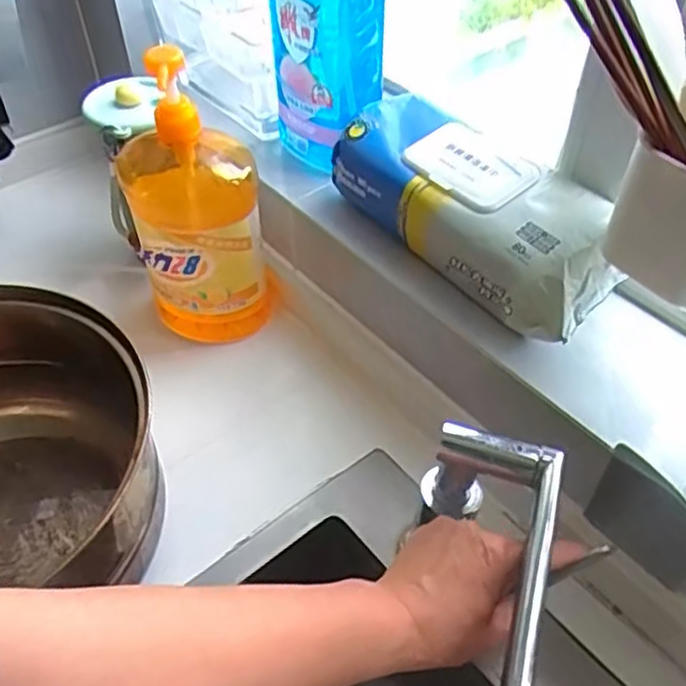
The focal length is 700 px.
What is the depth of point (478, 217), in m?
0.51
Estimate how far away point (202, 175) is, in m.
0.58
